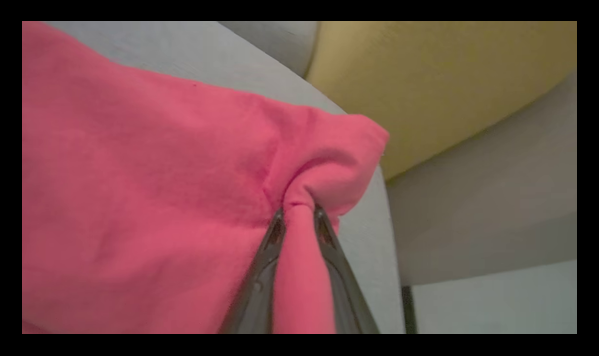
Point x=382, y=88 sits 0.40 metres from the camera.
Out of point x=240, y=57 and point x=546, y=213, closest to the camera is point x=240, y=57.
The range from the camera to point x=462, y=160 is 0.48 metres.
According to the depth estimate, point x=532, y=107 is 0.41 metres from the camera.
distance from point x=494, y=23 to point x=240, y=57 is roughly 0.32 metres
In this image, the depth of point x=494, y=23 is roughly 0.31 metres.
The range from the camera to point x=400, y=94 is 0.40 metres.
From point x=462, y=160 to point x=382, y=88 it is 0.24 metres.
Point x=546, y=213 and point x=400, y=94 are 0.29 metres apart.
